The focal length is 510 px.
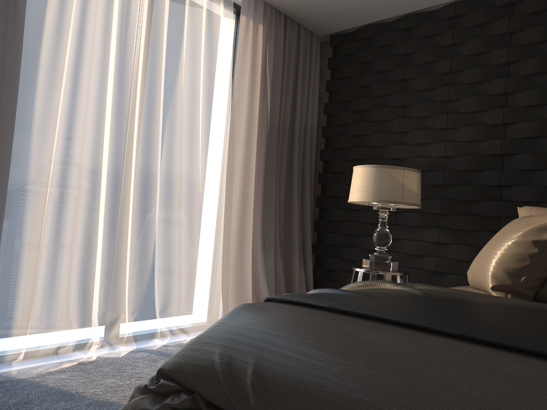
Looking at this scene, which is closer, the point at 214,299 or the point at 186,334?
the point at 186,334

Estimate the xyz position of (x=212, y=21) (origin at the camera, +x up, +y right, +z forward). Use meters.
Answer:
(1.25, -0.41, 3.51)

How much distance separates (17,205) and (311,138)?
2.42 meters

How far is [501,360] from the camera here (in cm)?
108

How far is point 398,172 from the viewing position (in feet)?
9.75

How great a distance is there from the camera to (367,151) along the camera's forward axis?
394 centimetres

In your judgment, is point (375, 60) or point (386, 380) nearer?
point (386, 380)

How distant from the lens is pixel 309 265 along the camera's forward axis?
418cm

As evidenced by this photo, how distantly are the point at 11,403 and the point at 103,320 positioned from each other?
0.80 meters

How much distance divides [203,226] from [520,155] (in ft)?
7.00

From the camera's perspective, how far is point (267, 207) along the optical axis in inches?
154

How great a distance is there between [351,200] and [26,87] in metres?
1.84

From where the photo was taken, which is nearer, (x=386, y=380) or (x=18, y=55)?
(x=386, y=380)

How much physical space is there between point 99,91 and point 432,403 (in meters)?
2.48

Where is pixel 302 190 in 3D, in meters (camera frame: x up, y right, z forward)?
(0.12, 0.25, 4.28)

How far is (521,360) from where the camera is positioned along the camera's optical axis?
3.51ft

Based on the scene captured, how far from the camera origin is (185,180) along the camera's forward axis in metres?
3.42

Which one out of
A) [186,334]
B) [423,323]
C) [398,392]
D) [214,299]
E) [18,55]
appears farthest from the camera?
[214,299]

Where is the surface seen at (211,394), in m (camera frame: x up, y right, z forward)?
(-0.54, -0.18, 1.50)

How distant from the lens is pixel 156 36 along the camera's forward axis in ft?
10.4

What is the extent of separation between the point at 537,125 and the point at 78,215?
270cm

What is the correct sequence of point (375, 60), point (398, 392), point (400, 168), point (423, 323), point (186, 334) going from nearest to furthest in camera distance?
point (398, 392)
point (423, 323)
point (400, 168)
point (186, 334)
point (375, 60)

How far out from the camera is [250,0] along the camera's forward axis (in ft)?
12.3
